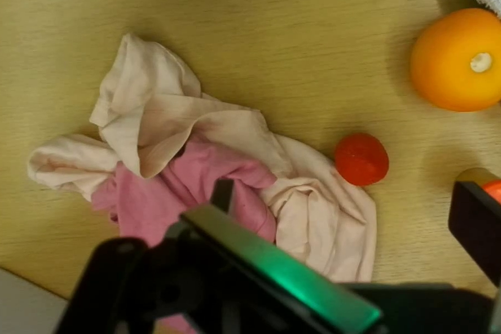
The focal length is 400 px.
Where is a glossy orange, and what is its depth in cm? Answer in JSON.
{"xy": [464, 60], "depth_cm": 28.5}
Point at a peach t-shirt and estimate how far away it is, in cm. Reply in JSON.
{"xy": [239, 132], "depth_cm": 33.0}
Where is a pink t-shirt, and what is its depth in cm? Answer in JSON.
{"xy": [150, 207], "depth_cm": 32.5}
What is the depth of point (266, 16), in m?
0.339
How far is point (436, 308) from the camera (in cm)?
8.7
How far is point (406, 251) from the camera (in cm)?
38.6
